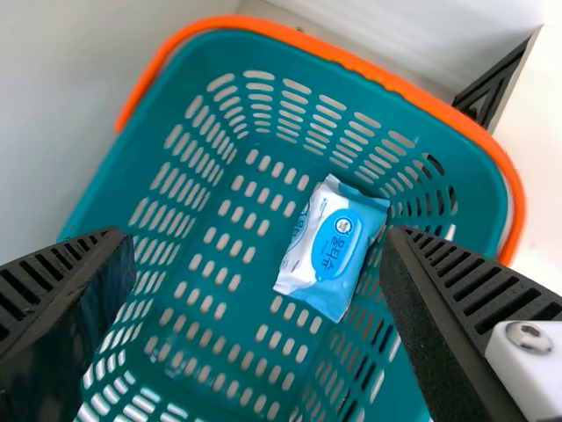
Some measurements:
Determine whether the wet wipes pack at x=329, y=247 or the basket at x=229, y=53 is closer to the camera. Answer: the basket
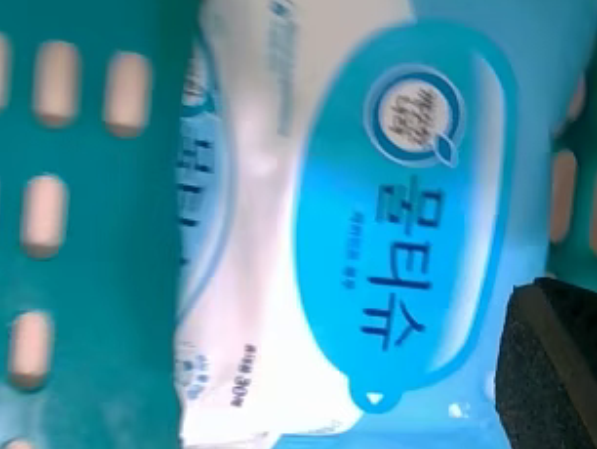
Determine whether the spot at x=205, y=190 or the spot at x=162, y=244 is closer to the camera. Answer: the spot at x=205, y=190
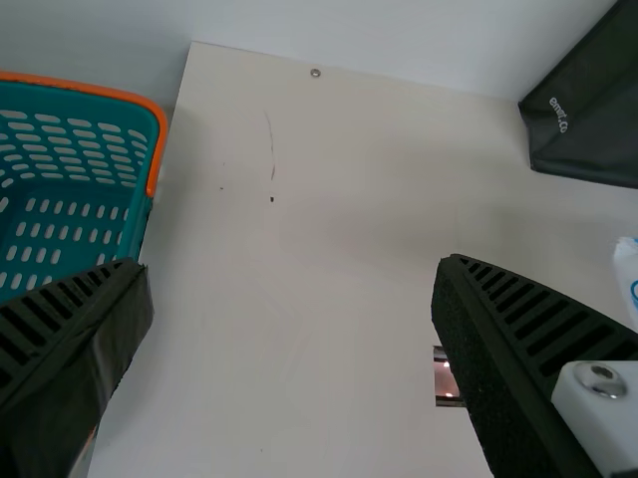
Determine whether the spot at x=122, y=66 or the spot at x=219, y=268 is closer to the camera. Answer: the spot at x=219, y=268
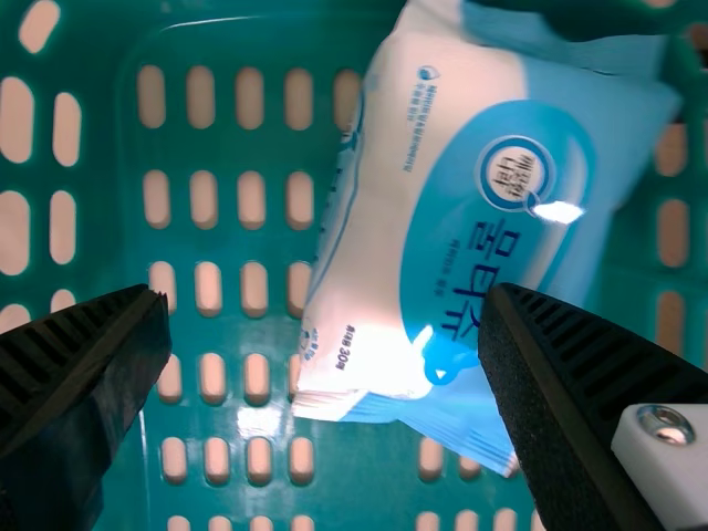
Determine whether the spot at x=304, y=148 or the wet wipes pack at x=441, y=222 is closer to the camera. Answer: the wet wipes pack at x=441, y=222
